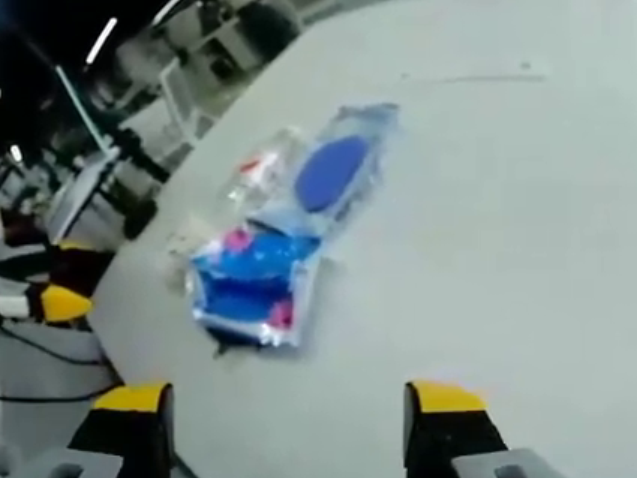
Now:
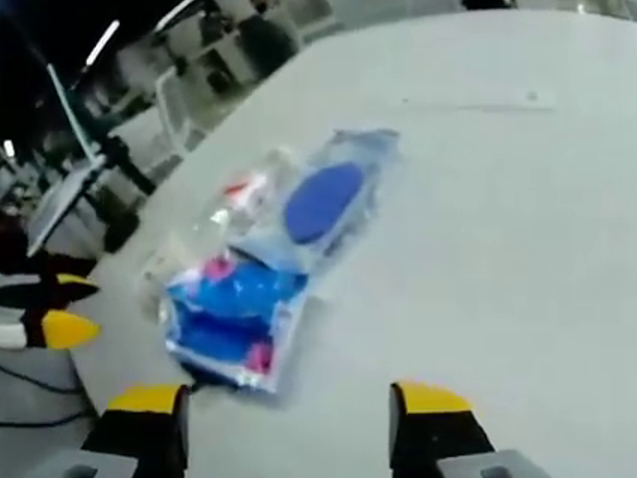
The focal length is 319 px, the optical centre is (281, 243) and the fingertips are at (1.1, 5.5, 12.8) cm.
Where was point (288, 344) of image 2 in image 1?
[306, 300]
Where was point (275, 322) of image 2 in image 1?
[293, 279]
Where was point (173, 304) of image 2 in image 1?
[198, 275]
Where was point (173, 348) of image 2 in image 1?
[199, 316]
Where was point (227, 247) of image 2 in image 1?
[244, 220]
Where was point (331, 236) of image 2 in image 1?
[341, 203]
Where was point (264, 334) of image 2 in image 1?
[284, 292]
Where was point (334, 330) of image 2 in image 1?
[347, 291]
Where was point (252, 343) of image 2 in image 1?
[274, 302]
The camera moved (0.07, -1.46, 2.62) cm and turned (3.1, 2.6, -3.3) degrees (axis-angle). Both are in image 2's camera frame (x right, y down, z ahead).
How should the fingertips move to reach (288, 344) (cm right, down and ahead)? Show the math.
Same point in image 1: (306, 300)
Lens distortion: too large to triangulate
Estimated depth ≈ 23.2 cm
Right of the camera ≈ 0.5 cm
Down from the camera ≈ 7.7 cm
Offset = (right, down, depth) − fingertips = (0.5, 7.7, 23.2) − (1.1, 5.5, 12.8) = (-0.6, 2.2, 10.4) cm
Between the fingers? no
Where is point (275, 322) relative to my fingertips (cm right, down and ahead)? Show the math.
Same point in image 1: (293, 279)
Lens distortion: too large to triangulate
Estimated depth ≈ 22.5 cm
Right of the camera ≈ -0.5 cm
Down from the camera ≈ 5.8 cm
Offset = (right, down, depth) − fingertips = (-0.5, 5.8, 22.5) − (1.1, 5.5, 12.8) = (-1.6, 0.3, 9.7) cm
Between the fingers? no
